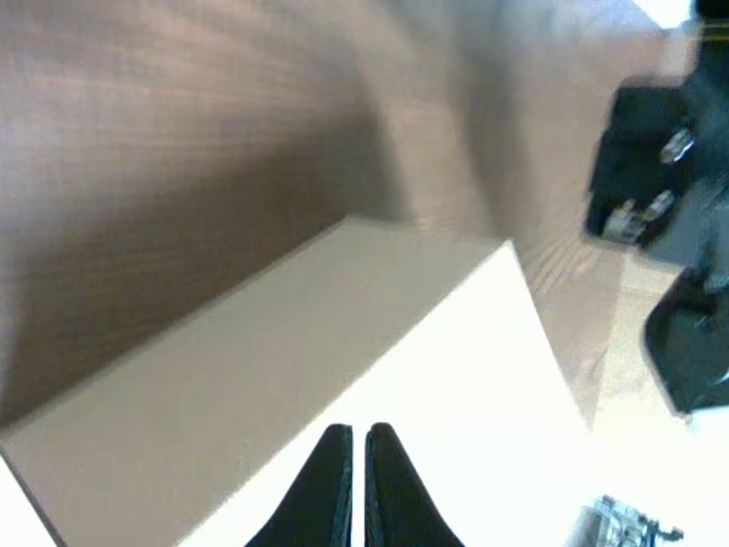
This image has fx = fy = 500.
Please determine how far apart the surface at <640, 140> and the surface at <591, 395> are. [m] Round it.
approx 0.78 m

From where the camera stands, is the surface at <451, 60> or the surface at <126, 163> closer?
I'd say the surface at <126, 163>.

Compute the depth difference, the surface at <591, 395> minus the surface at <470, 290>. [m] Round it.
That's about 0.67 m.

